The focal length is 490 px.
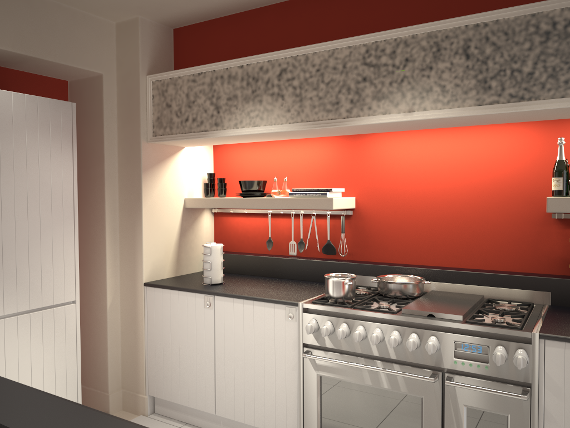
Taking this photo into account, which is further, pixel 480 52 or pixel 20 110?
pixel 20 110

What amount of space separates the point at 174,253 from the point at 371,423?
2.03 meters

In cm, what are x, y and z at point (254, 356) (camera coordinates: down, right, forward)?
(94, -20, 321)

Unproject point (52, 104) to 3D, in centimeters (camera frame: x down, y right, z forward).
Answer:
(-66, -144, 305)

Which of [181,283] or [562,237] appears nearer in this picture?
[562,237]

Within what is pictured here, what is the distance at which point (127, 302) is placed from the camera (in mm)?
3834

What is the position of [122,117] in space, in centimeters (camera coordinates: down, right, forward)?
(-72, -125, 380)

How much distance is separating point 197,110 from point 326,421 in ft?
7.27

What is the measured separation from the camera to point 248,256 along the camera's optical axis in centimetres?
406

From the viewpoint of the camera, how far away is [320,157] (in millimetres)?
3835

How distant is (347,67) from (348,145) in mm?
907

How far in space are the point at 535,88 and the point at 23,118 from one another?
278cm

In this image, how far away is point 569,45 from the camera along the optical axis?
90.0 inches

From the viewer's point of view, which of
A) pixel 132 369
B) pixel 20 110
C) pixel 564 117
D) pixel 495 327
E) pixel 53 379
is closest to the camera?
pixel 495 327

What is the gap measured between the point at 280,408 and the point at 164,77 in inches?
96.5

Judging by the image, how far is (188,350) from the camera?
3520 mm

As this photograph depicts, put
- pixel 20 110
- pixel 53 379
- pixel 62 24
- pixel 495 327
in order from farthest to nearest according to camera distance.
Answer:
pixel 62 24, pixel 53 379, pixel 20 110, pixel 495 327

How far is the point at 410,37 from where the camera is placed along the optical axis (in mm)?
2675

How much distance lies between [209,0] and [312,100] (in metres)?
1.10

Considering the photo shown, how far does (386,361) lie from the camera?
2.73m

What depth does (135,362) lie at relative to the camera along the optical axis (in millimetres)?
3807

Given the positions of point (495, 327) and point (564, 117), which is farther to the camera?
point (564, 117)

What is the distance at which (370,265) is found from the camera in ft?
11.5
